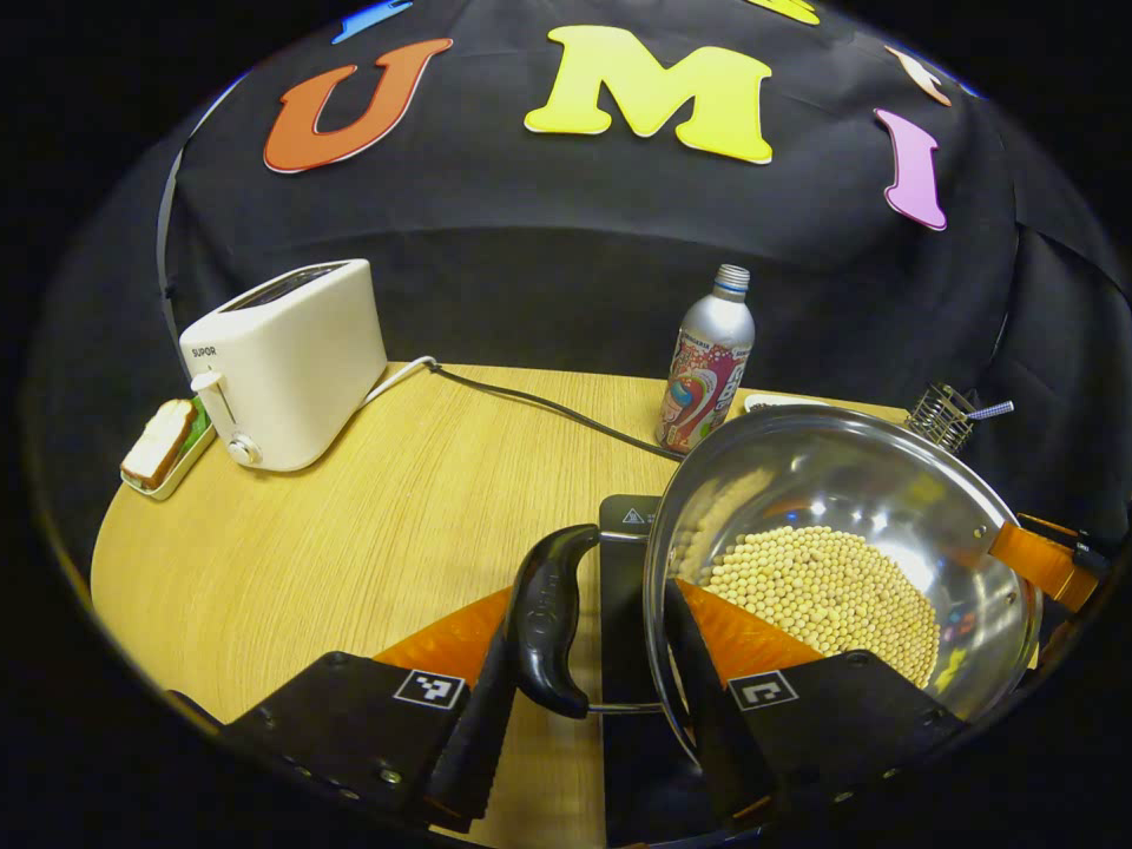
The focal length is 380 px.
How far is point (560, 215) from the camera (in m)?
0.408
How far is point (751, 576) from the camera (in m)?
0.194
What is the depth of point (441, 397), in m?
0.372
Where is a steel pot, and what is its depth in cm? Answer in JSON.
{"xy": [836, 484], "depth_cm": 23.6}
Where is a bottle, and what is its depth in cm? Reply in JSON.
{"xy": [706, 359], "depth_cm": 27.3}
